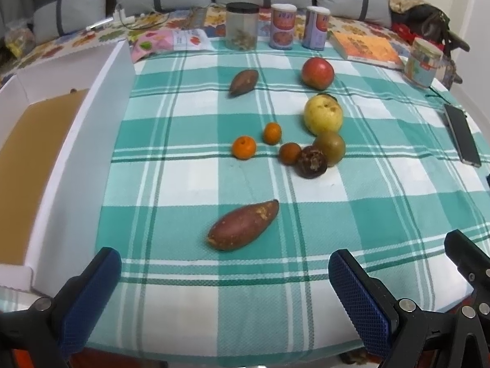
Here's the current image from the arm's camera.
The dark round fruit near x=313, y=162 from the book near x=366, y=48, distance? In centimetres, please.
53.2

Say the depth of the jar. In centimetres, please.
44.1

Hey, how wide's the large sweet potato near x=243, y=225? In centimetres, please.
3.7

How far is the dark round fruit from me, looking through this camera? In centimetres, please.
30.8

Tell me how far it is between the red apple near x=317, y=73 and the brown pear near x=331, y=148. In centimetres, please.
19.8

